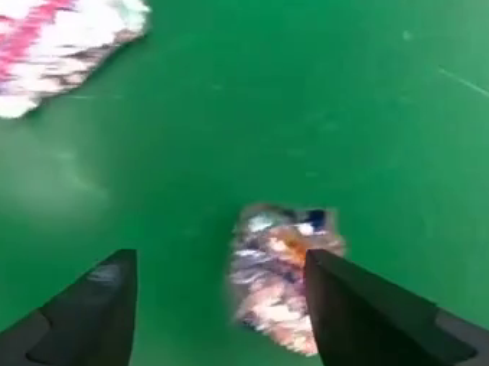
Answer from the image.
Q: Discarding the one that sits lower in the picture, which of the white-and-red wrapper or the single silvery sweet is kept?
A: The white-and-red wrapper
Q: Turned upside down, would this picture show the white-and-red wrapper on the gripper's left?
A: No
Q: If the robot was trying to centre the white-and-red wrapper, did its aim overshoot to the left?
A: No
